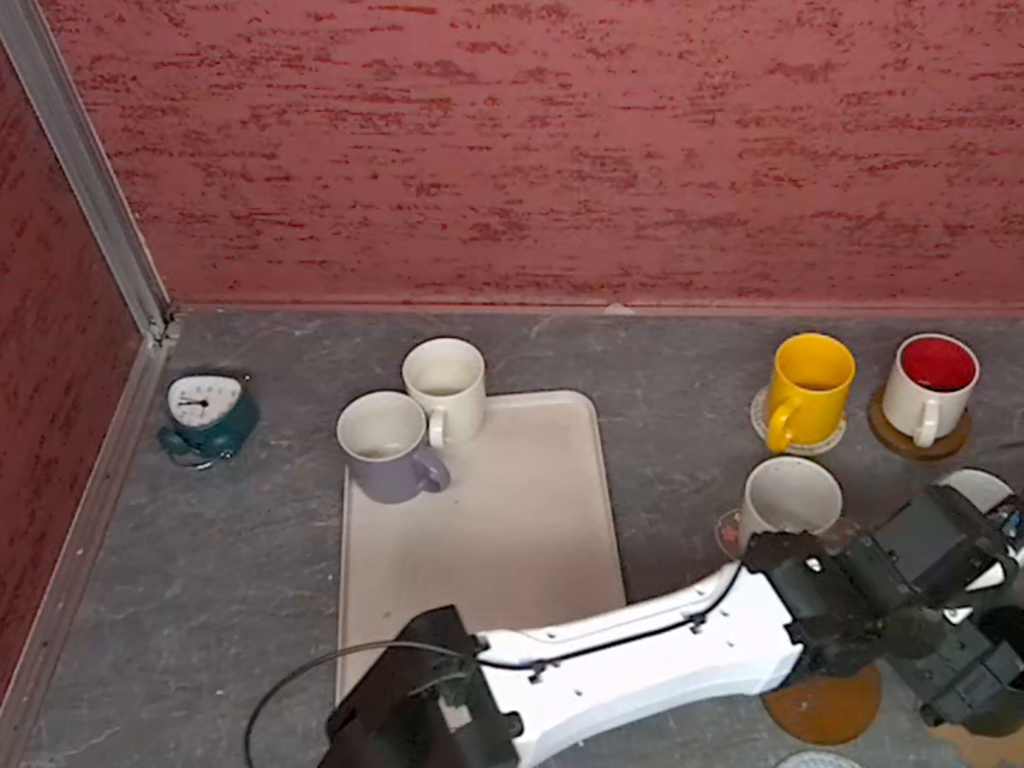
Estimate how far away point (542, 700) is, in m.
0.503
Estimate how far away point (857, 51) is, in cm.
99.1
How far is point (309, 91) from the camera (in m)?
1.038
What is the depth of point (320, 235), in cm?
119.0
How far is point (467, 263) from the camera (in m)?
1.217
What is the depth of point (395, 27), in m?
0.979
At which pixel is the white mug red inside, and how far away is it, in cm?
(928, 395), 105.1 cm
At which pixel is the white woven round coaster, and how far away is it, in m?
(760, 405), 1.135 m
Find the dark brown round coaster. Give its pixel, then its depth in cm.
(877, 422), 112.6 cm
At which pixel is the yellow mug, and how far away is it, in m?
(812, 374), 1.082 m
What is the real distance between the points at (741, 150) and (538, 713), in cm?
73.9
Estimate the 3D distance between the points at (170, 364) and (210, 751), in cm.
49.8
